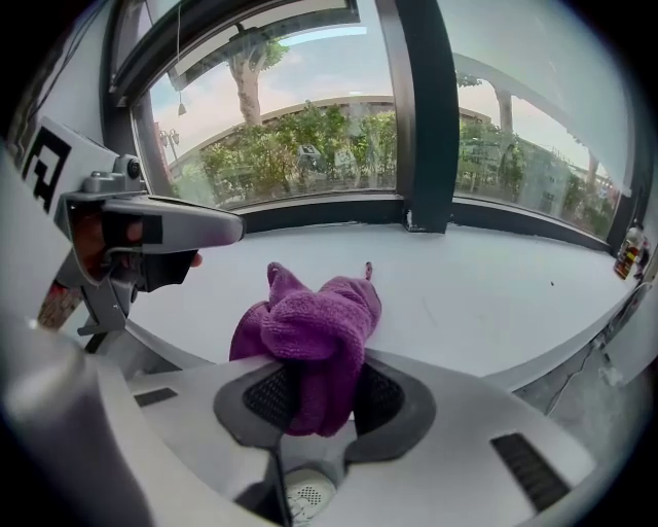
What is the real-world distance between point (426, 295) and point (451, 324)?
41 millimetres

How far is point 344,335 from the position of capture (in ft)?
0.24

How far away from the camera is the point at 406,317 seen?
138 millimetres

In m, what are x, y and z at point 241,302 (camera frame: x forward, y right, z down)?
(0.185, -0.115, 0.042)

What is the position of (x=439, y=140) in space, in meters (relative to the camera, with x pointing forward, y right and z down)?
(0.165, 0.166, -0.195)

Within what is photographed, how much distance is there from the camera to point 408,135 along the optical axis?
0.639ft

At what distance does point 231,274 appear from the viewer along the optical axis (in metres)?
0.23

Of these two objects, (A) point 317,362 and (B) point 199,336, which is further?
(B) point 199,336

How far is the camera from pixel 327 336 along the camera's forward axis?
75 mm

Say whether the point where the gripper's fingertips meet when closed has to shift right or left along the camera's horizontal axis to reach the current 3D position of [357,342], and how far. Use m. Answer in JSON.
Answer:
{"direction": "right", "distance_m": 0.021}

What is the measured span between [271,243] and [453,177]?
34.8cm

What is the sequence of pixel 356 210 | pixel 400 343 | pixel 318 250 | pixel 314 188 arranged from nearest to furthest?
pixel 400 343 → pixel 318 250 → pixel 356 210 → pixel 314 188

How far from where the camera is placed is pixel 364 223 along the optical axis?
0.31 metres

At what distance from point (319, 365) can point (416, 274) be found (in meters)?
0.16

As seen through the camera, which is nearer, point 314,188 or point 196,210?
point 196,210

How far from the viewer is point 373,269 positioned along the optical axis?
199 mm

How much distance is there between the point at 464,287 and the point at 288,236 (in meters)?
0.31

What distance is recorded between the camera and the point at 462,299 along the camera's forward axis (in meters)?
0.14

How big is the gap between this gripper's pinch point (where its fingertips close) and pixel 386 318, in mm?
71

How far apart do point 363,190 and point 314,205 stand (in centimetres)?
13.3

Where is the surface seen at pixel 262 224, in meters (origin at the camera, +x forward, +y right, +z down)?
(0.342, -0.157, -0.105)

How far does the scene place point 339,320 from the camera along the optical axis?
7.8 cm

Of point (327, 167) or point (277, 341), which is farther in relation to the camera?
point (327, 167)

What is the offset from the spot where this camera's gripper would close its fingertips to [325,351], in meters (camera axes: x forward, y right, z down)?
(-0.032, 0.005, -0.011)

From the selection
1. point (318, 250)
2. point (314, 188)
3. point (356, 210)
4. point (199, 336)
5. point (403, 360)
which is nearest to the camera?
point (403, 360)

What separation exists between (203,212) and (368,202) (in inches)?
10.86

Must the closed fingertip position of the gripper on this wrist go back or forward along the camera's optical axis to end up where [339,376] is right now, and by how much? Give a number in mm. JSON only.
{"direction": "back", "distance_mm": 32}
